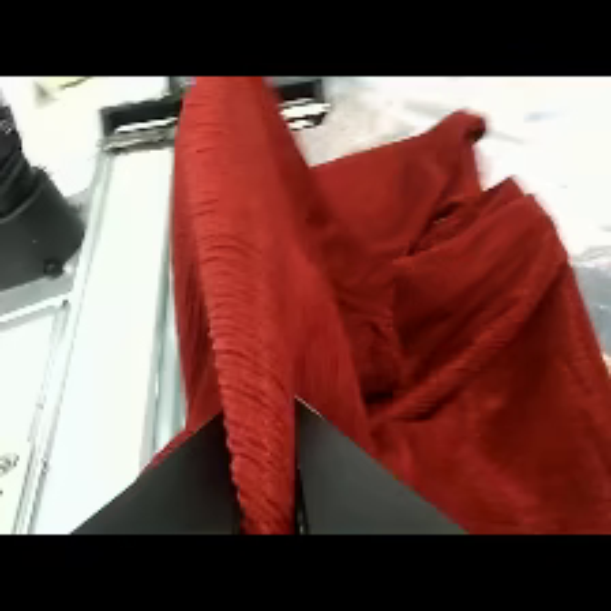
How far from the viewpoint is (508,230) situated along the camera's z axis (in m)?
0.434

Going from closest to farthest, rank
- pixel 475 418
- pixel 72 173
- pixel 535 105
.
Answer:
pixel 475 418
pixel 535 105
pixel 72 173

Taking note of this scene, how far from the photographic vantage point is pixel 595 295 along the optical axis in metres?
0.410

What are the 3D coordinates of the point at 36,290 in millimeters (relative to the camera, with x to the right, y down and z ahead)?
(-238, -47, 651)

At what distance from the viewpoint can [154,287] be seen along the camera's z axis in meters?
0.581

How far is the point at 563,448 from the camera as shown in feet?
1.146

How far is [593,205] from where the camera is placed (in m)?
0.461

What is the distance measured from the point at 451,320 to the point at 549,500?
0.132 metres

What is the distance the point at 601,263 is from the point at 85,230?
51.7 cm

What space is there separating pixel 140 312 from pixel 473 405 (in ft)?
0.991

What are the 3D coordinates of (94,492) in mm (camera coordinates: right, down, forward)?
(-121, 110, 442)

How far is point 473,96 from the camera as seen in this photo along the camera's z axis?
2.005 ft

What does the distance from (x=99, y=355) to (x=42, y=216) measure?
0.190 meters

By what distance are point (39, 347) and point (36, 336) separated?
19 mm

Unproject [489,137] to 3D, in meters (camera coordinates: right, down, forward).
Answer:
(0.200, -0.177, 0.560)

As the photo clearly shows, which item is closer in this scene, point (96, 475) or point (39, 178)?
point (96, 475)

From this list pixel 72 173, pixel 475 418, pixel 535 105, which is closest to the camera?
pixel 475 418

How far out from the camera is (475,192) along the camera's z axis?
0.493m

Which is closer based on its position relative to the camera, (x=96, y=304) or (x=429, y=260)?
(x=429, y=260)

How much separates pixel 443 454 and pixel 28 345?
1.307 feet

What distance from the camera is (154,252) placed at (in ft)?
2.037

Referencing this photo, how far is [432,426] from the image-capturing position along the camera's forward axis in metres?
0.389

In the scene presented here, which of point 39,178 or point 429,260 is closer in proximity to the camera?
point 429,260
